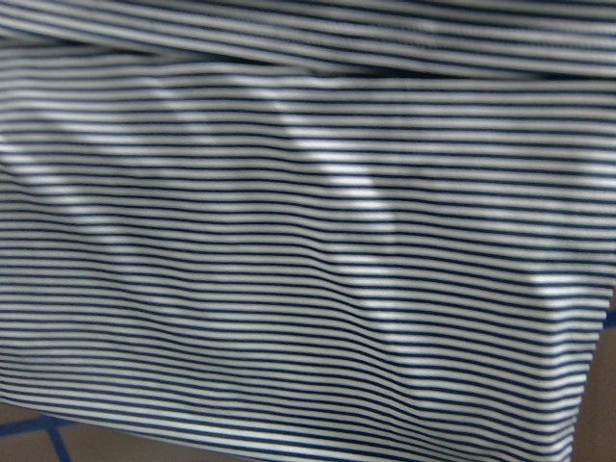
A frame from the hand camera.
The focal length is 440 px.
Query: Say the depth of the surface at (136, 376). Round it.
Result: 0.32 meters
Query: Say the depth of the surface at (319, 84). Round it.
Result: 0.24 meters
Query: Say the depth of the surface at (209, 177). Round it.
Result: 0.27 meters
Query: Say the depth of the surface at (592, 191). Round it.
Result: 0.23 meters
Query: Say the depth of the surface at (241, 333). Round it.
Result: 0.29 meters
